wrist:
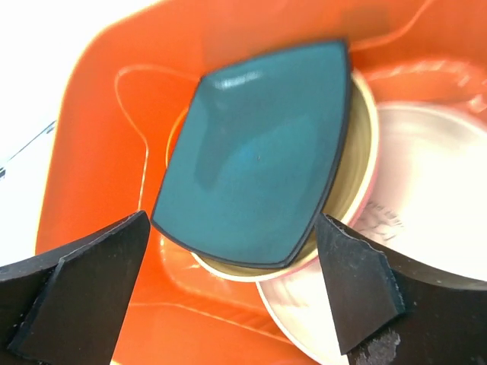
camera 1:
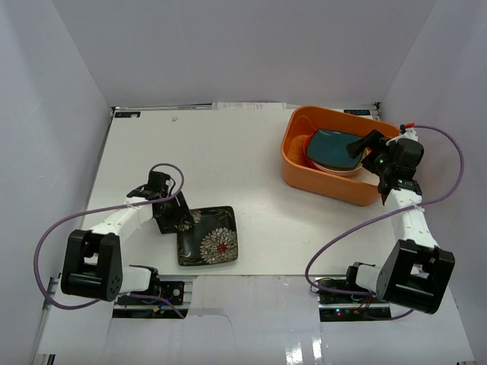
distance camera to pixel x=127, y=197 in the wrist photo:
354 mm
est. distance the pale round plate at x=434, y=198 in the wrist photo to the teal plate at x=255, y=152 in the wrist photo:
139 mm
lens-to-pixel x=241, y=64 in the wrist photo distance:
292 mm
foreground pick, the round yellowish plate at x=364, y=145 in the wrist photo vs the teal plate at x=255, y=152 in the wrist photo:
the round yellowish plate
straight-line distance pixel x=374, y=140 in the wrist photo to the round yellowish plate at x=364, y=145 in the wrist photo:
10 mm
